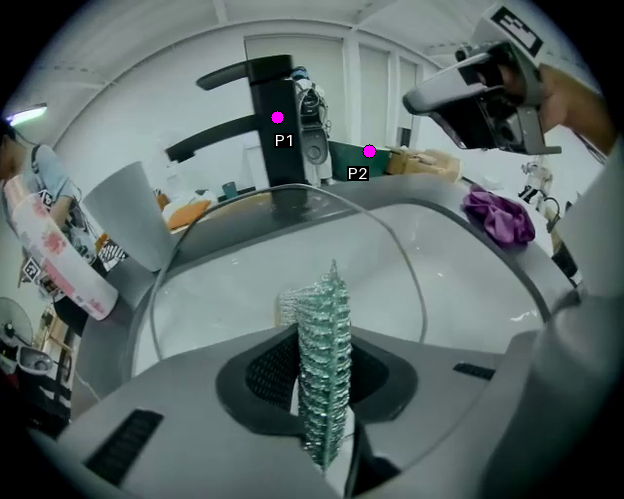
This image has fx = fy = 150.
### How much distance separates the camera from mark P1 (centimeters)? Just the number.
12

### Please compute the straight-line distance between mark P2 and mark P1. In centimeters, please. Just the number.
248

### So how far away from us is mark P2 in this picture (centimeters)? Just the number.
194

